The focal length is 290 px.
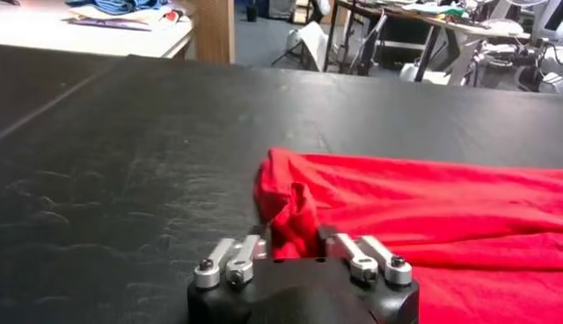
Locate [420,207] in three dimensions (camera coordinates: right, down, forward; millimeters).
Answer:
(114, 36, 235)

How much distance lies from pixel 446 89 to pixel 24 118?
26.64 inches

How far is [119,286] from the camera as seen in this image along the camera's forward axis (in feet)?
0.57

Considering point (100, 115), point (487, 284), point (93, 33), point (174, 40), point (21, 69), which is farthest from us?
point (174, 40)

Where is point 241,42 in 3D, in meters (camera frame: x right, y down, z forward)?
(-0.556, -1.645, 3.954)

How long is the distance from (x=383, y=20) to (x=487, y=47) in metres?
0.66

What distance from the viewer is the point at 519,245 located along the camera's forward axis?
0.24 meters

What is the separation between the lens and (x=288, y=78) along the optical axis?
20.72 inches

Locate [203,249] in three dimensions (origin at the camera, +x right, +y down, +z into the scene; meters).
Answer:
(-0.056, 0.061, 0.205)

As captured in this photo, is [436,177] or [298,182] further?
[436,177]

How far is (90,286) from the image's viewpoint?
6.82 inches

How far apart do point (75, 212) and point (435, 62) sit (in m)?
3.21

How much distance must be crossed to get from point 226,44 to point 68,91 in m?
0.63

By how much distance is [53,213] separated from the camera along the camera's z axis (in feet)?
0.71

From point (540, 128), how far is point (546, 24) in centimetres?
165.5

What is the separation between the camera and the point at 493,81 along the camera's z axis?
121.27 inches

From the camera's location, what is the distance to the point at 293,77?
1.766ft

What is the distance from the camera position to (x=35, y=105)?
1.158ft

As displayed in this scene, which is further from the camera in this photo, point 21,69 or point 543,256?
point 21,69

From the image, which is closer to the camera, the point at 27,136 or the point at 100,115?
the point at 27,136

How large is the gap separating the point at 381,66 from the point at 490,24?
227.1 centimetres

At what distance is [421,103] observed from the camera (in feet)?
1.64

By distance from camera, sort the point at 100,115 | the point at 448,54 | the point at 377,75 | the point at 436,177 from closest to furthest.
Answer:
the point at 436,177 → the point at 100,115 → the point at 448,54 → the point at 377,75
